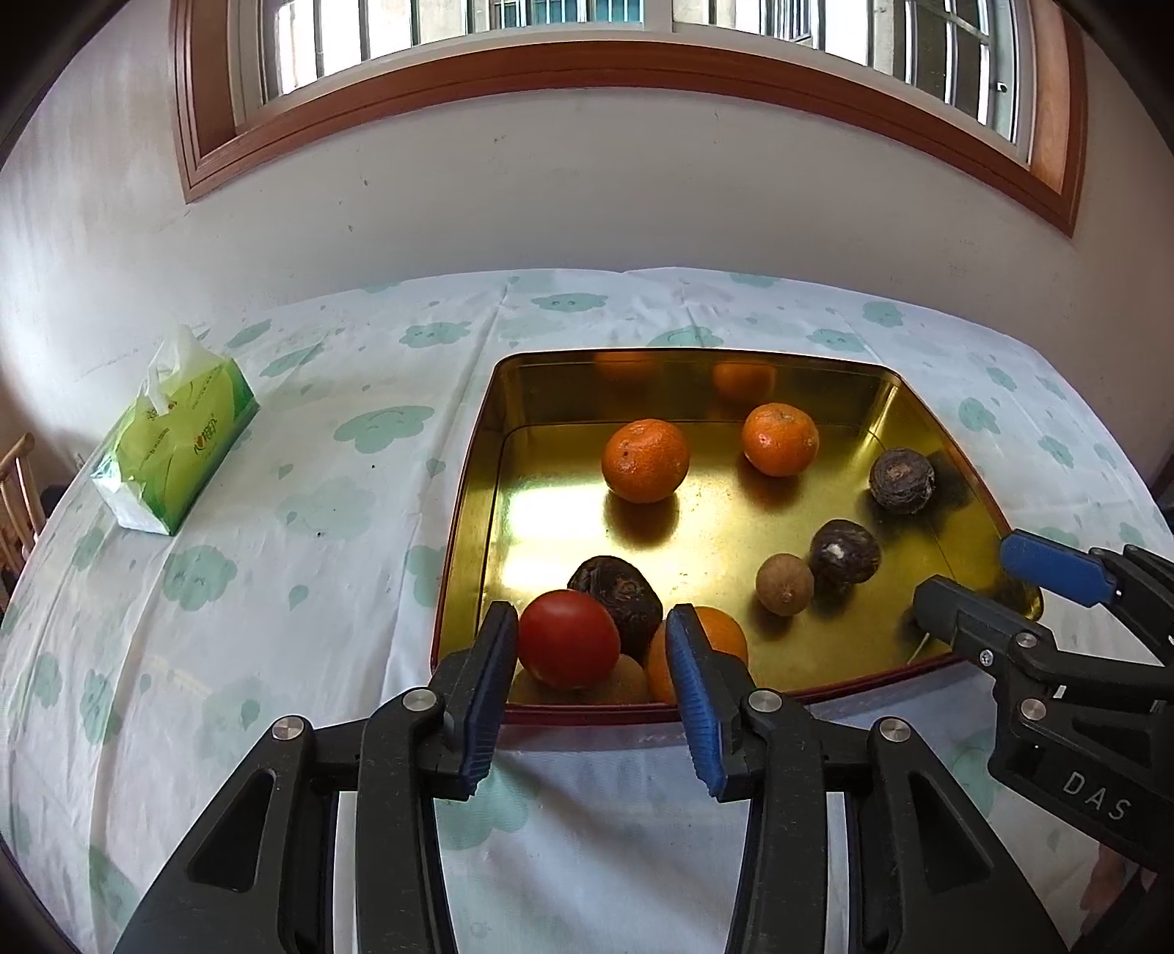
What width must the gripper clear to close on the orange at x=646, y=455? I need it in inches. 1.7 in
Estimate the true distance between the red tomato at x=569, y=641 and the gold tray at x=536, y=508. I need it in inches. 4.0 in
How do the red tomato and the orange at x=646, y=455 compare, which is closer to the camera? The red tomato
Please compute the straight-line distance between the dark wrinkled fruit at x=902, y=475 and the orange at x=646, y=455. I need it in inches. 5.5 in
